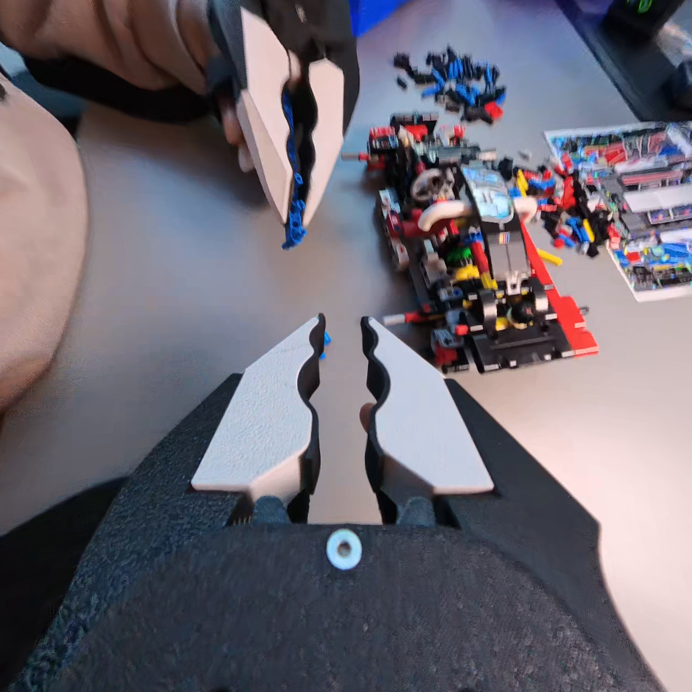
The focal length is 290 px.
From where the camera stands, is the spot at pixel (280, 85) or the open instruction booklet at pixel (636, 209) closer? The spot at pixel (280, 85).
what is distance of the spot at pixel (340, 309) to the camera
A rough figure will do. Approx. 8 inches.
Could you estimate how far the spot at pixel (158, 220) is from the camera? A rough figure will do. Approx. 9 inches.
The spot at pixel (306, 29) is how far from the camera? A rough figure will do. Approx. 7 inches.
